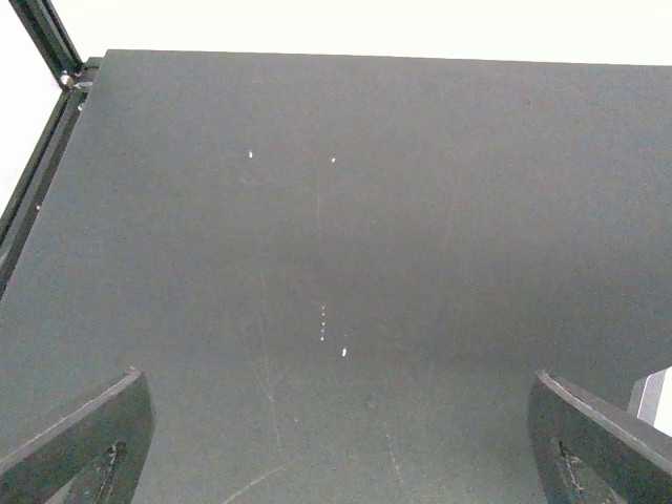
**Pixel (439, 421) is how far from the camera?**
About 30.1 centimetres from the camera.

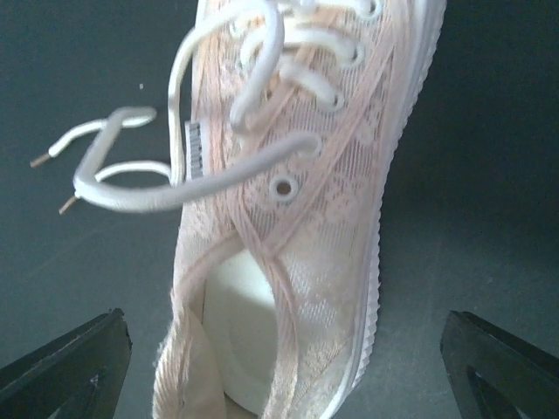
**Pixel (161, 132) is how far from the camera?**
About 20.1 centimetres from the camera.

